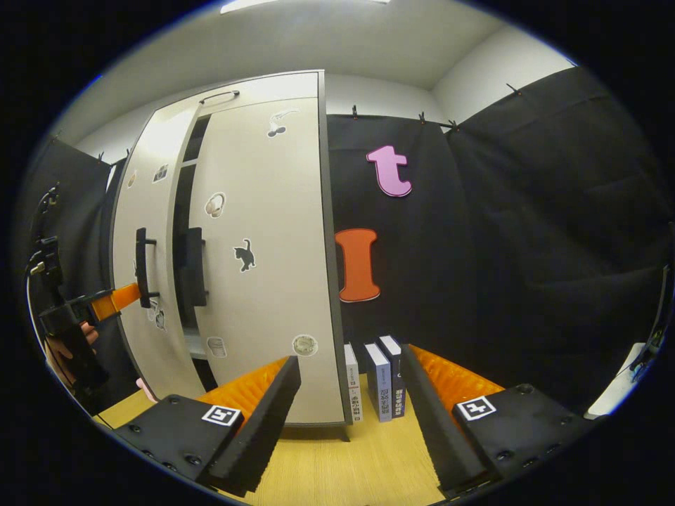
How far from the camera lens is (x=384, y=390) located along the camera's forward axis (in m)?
0.470

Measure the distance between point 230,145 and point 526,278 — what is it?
104.5 cm

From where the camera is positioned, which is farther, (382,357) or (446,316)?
(446,316)

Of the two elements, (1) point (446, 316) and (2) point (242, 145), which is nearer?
(2) point (242, 145)

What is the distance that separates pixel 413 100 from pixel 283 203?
6.445 ft

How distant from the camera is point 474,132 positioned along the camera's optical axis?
0.795m

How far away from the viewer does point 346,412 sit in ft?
1.128

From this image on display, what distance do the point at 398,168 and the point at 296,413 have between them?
102.2cm

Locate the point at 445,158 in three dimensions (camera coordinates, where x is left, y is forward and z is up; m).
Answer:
(-0.518, 0.903, 0.525)

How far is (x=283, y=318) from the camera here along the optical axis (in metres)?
0.331

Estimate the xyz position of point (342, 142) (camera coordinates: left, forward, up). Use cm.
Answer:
(-1.7, 87.2, 55.3)

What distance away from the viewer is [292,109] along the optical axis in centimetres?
35.9

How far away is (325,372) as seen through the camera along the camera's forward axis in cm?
33.3

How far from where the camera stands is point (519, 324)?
2.110 ft

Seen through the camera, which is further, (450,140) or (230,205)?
(450,140)

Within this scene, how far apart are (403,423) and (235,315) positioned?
0.590 meters

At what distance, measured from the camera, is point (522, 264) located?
65.7cm
